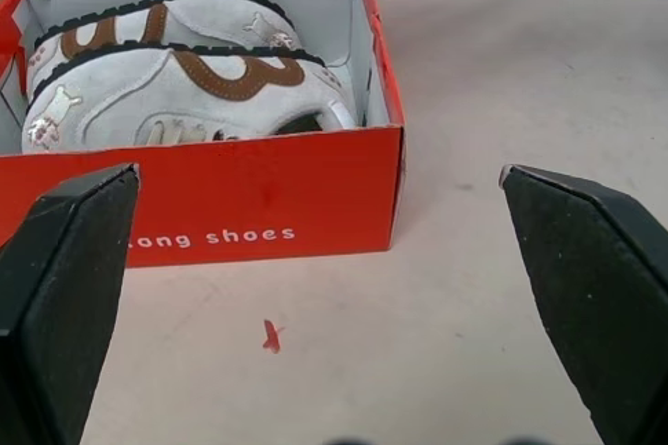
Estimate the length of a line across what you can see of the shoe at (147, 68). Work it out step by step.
Physical span ≈ 15.3 cm
Edge pixels: (27, 78), (313, 55)
Span in pixels = √((313 - 27)² + (78 - 55)²) = 287 px
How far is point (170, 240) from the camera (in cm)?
25.4
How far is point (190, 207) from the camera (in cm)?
23.8
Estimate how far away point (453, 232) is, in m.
0.264
